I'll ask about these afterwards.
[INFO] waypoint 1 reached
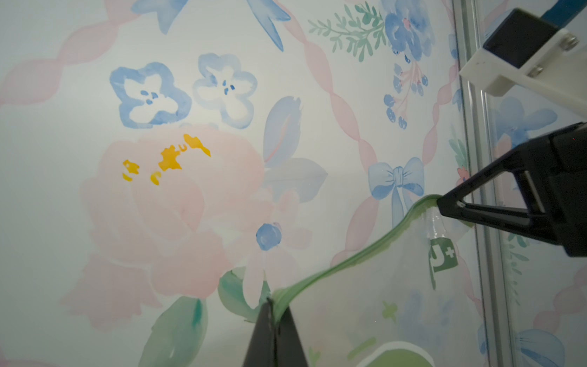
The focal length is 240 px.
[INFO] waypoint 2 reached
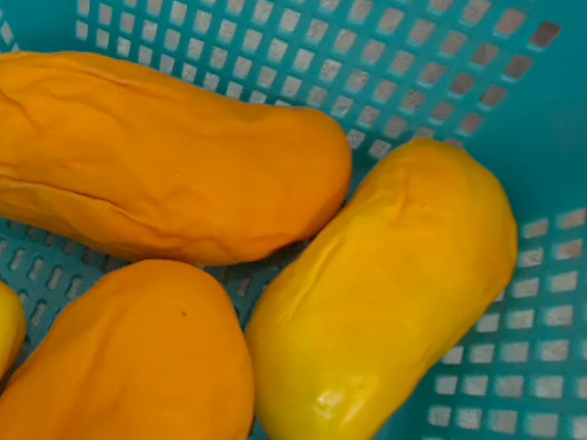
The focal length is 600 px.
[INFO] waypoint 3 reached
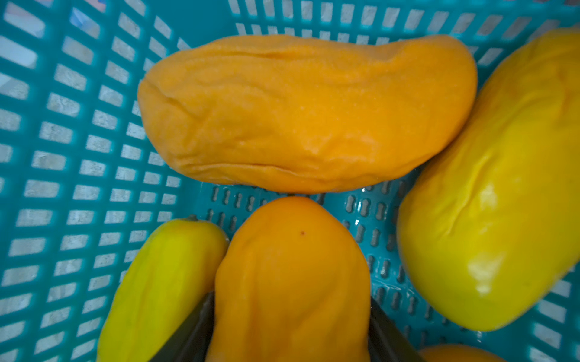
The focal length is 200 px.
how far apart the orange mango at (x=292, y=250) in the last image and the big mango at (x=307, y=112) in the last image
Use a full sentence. The big mango at (x=307, y=112) in the last image lies at a distance from the orange mango at (x=292, y=250) in the last image of about 4.7 centimeters.
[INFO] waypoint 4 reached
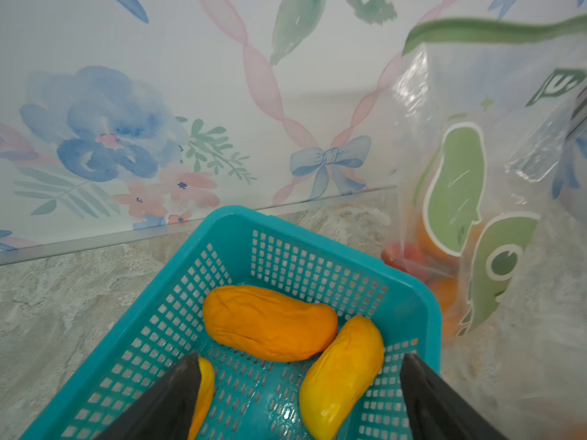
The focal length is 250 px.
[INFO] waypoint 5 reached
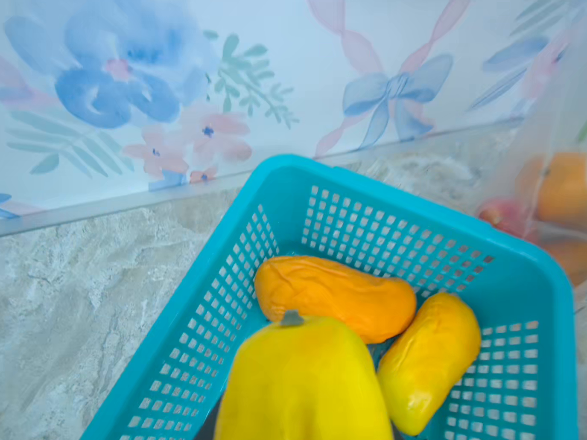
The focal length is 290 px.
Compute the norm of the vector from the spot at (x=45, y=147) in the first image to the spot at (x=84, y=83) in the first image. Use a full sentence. A straight line from the spot at (x=45, y=147) in the first image to the spot at (x=84, y=83) in the first image would be 5.4 centimeters long.
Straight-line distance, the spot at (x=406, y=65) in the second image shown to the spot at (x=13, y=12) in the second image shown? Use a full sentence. The segment joining the spot at (x=406, y=65) in the second image shown and the spot at (x=13, y=12) in the second image shown has a length of 15.7 centimeters.
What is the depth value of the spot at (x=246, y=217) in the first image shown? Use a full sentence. The spot at (x=246, y=217) in the first image shown appears at a camera distance of 24.0 centimeters.
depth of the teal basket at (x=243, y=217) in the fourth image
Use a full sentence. The teal basket at (x=243, y=217) in the fourth image is at a depth of 28.9 centimeters.
